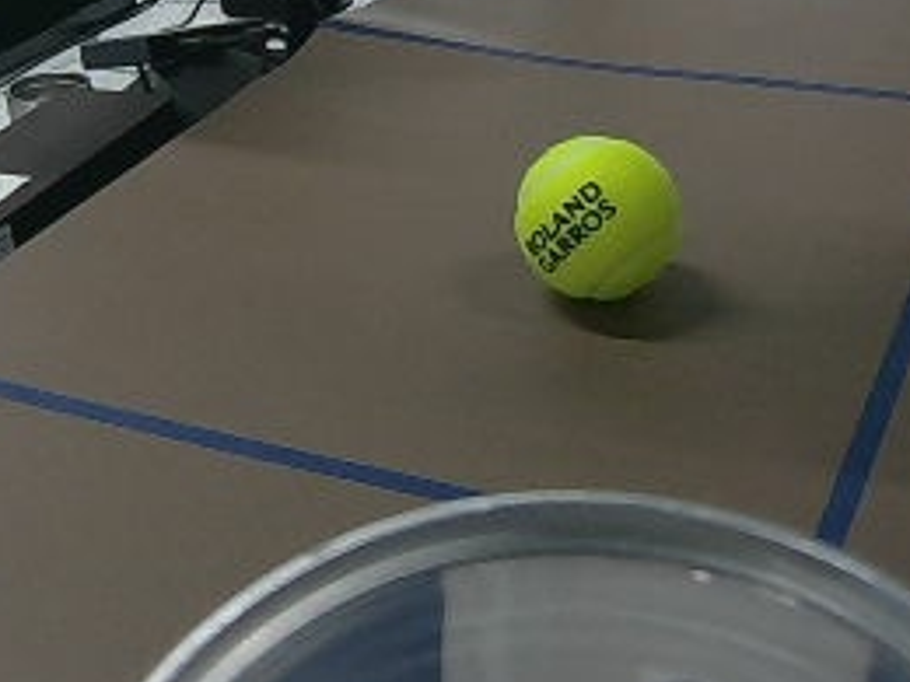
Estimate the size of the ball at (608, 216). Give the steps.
Actual size ≈ 6.7 cm
Endpoints: (516, 216), (680, 216)
Size in the image = 680 - 516 = 164 px
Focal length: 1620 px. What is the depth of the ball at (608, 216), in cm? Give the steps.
Depth = focal length × actual size / size in the image = 1620 × 6.7 / 164 = 66.2 cm
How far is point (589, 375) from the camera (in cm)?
63.1
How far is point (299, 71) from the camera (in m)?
0.95
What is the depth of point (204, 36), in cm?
117.2
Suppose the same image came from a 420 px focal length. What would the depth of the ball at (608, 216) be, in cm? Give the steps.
Depth = focal length × actual size / size in the image = 420 × 6.7 / 164 = 17.2 cm
